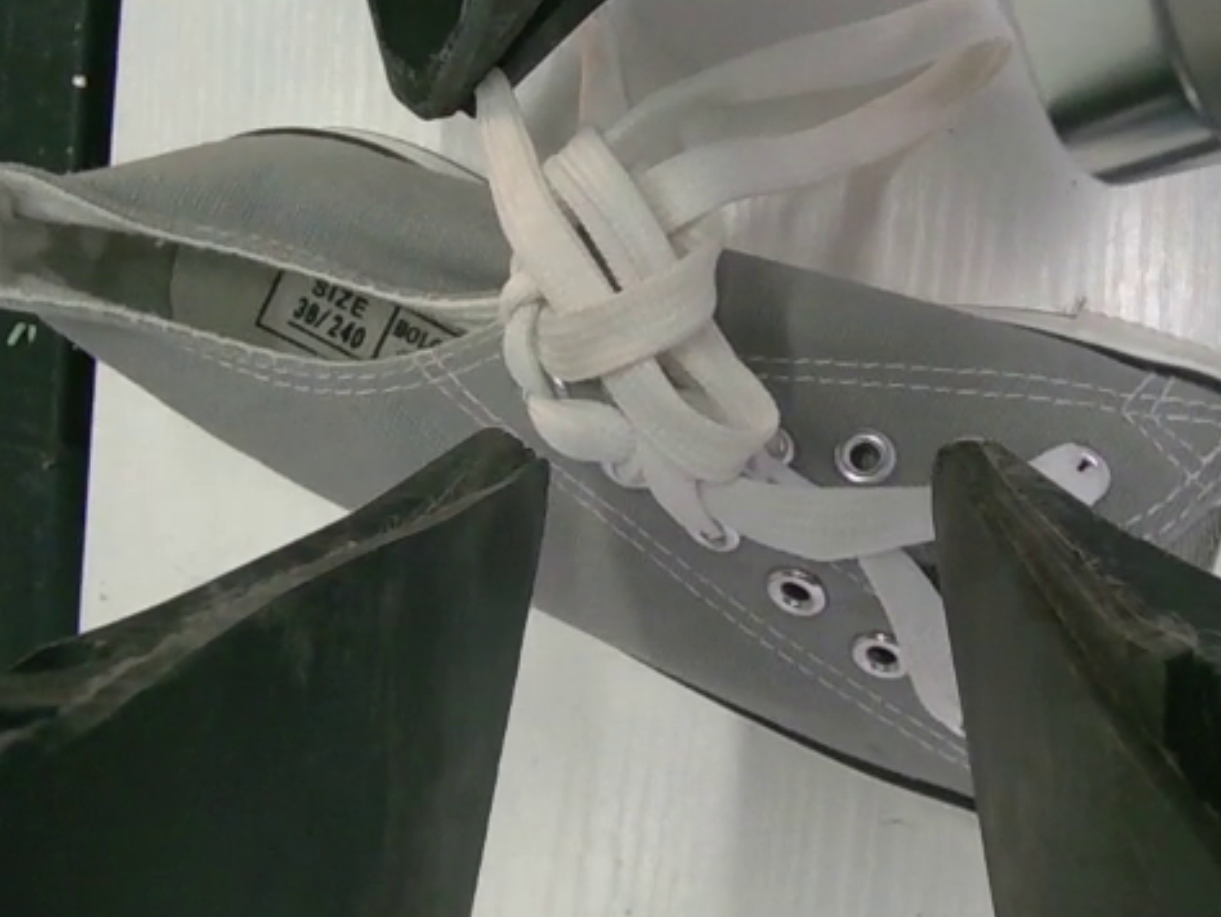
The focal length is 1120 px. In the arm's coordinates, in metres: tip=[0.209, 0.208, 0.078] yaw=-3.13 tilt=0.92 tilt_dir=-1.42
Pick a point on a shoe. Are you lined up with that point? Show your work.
Shoe: at (738, 392)
Where the gripper would land if lowered straight down: (735, 463)
Offset right in the picture ≈ 0.000 m
Offset up in the picture ≈ 0.010 m
Picture right, in the arm's axes = (cos(yaw), sin(yaw)) = (cos(-3.13), sin(-3.13)) = (-1.000, -0.012)
Picture up, in the arm's axes = (-sin(yaw), cos(yaw)) = (0.012, -1.000)
Move = offset right × picture right + offset up × picture up = 0.000 × (-1.000, -0.012) + 0.010 × (0.012, -1.000) = (0.000, -0.010) m
Target = tip + move = (0.209, 0.208) + (0.000, -0.010) = (0.209, 0.198) m
Distance to move = √(0.000² + (-0.010)²) = 0.010 m
Lined up (within 0.02 m)? 0.010 < 0.02, so yes
